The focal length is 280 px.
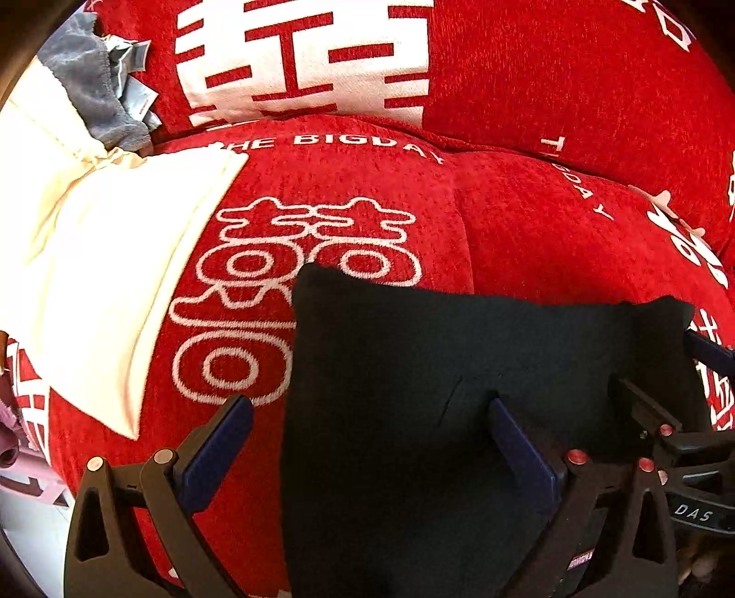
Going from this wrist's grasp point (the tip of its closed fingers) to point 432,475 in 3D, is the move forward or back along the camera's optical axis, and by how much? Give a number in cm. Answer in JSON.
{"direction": "back", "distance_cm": 2.9}

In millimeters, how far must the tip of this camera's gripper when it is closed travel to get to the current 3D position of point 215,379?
91

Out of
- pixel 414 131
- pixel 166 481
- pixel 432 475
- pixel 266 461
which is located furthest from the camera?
pixel 414 131

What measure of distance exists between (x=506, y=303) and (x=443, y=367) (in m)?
0.041

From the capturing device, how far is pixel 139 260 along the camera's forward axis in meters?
0.172

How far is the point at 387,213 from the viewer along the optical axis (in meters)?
0.227

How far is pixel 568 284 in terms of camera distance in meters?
0.191

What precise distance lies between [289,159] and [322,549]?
313 mm

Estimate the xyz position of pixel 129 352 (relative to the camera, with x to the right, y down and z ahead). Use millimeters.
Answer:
(-164, 26, 141)

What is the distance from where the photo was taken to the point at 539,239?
220 millimetres

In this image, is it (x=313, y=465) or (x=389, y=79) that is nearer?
(x=313, y=465)

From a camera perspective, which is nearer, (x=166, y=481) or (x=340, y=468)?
(x=166, y=481)

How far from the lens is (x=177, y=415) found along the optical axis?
13.3cm

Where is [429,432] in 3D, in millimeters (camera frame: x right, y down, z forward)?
(24, 48, 106)

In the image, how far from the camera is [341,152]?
0.267m

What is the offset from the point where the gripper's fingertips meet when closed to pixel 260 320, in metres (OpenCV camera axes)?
(-0.066, -0.031, 0.033)

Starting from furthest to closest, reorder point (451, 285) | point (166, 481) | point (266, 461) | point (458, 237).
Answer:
point (458, 237)
point (451, 285)
point (266, 461)
point (166, 481)

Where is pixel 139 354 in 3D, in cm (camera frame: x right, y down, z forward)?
(-15.4, 2.7, 14.2)

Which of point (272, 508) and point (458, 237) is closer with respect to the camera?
point (272, 508)

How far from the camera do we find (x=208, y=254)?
18.3 centimetres

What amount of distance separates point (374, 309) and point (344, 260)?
80 mm

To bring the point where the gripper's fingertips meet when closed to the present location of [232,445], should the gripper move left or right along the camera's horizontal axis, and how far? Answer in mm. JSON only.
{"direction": "left", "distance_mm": 52}

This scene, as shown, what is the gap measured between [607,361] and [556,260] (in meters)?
0.127

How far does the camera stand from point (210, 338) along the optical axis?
15.5 cm

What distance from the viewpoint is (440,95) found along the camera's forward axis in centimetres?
27.1

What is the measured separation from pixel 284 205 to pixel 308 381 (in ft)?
0.516

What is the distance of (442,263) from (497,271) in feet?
0.153
